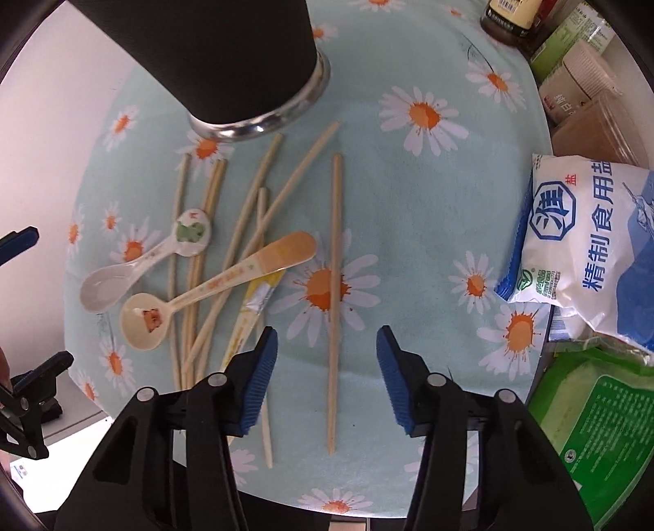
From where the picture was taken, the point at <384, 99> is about 14.1 cm away.
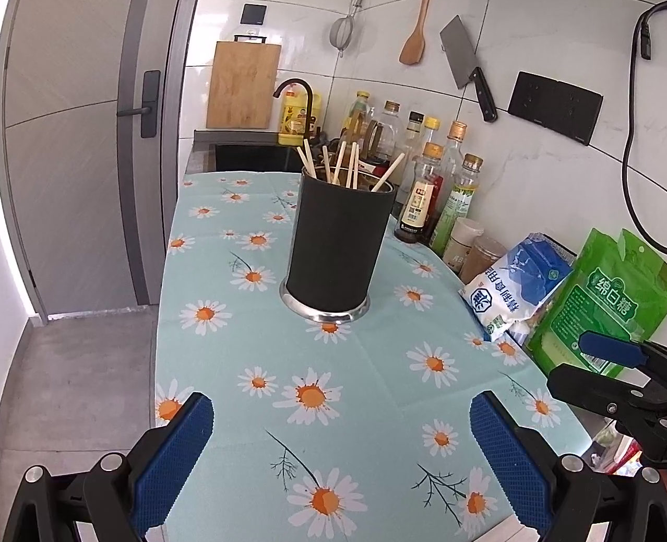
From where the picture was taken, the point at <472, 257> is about 50.9 cm away.
